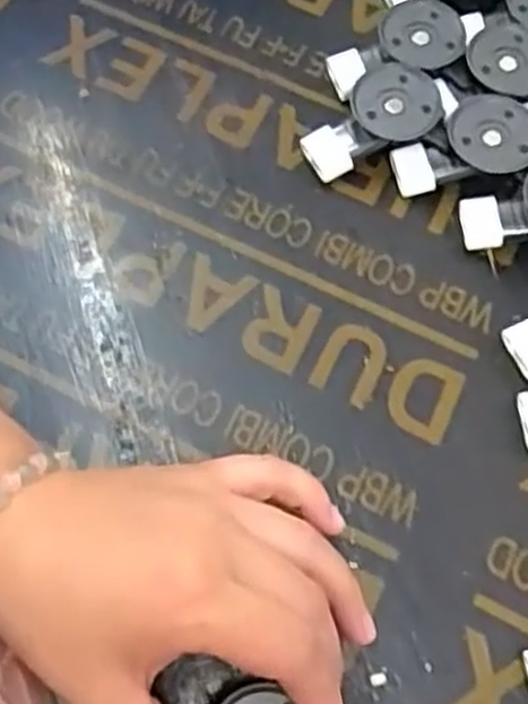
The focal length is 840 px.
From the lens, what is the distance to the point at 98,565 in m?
0.281

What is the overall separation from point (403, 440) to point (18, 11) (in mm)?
298

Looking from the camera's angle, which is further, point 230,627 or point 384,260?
point 384,260

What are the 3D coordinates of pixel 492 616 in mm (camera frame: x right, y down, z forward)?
(90, 104, 355)

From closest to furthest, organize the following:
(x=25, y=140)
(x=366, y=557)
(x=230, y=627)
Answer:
(x=230, y=627)
(x=366, y=557)
(x=25, y=140)

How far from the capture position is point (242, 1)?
447 millimetres

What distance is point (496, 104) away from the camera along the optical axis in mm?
404

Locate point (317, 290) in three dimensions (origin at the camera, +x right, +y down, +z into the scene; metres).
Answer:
(0.024, -0.030, 0.395)

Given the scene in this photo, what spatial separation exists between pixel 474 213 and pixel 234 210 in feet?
0.376

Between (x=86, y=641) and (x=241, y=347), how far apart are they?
0.149 meters

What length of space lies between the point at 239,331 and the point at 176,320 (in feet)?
0.095

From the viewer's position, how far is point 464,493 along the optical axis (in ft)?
1.215

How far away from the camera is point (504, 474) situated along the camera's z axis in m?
0.376

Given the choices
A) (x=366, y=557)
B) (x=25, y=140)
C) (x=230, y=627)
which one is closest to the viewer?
(x=230, y=627)

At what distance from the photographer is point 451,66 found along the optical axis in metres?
0.416

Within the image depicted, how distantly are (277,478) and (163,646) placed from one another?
0.257ft

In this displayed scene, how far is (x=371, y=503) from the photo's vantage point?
36.5 cm

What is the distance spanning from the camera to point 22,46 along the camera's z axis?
422 mm

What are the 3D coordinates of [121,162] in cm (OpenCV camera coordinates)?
(-7.2, -9.6, 40.8)

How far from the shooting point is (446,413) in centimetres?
38.1

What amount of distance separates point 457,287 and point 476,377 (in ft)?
0.147

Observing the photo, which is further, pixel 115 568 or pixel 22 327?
pixel 22 327

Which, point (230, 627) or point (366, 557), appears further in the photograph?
point (366, 557)
